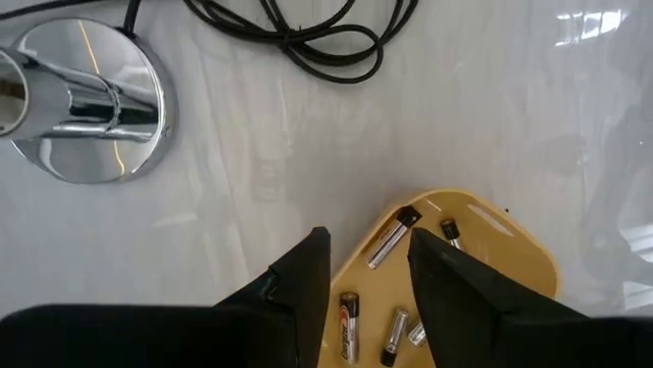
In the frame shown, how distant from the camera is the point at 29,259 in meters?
0.227

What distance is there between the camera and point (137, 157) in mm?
210

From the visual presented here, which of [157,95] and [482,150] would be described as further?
[482,150]

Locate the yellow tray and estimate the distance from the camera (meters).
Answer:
(510, 245), 0.203 meters

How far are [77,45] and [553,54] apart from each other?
31.0 cm

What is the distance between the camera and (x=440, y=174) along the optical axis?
0.237m

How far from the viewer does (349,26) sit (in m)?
0.207

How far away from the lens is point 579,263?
10.01 inches

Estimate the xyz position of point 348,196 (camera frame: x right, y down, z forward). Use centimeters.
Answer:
(1.3, 0.6, 23.4)

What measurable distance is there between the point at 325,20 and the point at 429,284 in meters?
0.189

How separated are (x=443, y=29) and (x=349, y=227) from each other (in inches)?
5.92

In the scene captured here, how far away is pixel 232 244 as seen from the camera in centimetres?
23.4

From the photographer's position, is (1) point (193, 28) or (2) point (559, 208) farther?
(2) point (559, 208)

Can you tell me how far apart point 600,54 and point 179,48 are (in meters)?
0.291

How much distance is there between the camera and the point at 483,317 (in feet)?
0.201

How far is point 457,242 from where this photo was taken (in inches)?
9.05

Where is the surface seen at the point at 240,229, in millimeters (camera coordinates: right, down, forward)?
(-63, 29, 233)

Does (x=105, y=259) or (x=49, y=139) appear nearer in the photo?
(x=49, y=139)
